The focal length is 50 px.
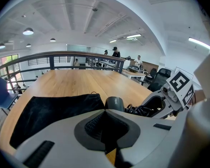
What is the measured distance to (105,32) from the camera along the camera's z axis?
3729mm

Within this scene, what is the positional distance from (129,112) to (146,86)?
3.441m

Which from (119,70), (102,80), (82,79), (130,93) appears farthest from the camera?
(119,70)

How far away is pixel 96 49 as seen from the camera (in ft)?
16.969

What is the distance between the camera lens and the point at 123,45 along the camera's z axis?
15.488ft

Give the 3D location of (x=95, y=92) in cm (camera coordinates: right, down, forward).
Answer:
(-5.4, 5.1, 30.4)

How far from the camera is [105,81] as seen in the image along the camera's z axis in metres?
0.468

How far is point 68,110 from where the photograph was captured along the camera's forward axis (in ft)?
0.549

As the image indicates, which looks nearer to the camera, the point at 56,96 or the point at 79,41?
the point at 56,96

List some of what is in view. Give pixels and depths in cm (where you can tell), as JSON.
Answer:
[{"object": "railing", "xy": [60, 58]}, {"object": "bag", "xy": [56, 110], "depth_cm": 15.2}, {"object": "dryer", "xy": [115, 102], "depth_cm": 14.3}]

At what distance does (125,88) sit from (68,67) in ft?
2.692

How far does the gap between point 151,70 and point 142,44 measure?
214.2cm

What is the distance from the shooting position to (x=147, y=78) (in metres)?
3.304

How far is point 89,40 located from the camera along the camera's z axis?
4508 mm

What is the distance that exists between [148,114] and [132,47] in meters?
5.657

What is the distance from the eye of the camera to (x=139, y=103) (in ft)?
0.914

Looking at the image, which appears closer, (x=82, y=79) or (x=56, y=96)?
(x=56, y=96)

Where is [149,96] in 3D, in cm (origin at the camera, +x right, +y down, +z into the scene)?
(17.6, 5.1, 18.1)
